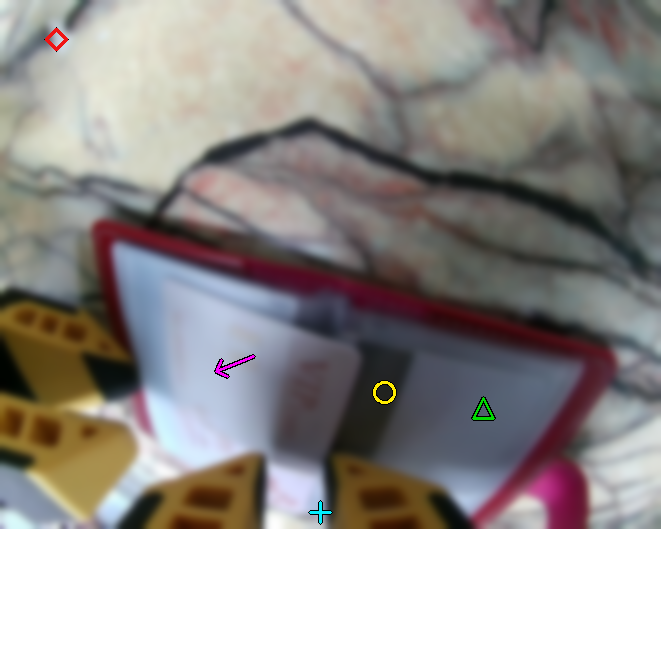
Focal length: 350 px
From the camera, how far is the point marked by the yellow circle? 3.0 inches
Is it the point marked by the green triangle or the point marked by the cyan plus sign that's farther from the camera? The point marked by the cyan plus sign
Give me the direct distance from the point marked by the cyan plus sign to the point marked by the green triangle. 3.0 inches
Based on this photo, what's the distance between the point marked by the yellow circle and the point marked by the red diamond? 6.7 inches
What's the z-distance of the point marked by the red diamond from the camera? 3.4 inches
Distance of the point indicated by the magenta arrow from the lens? 3.6 inches
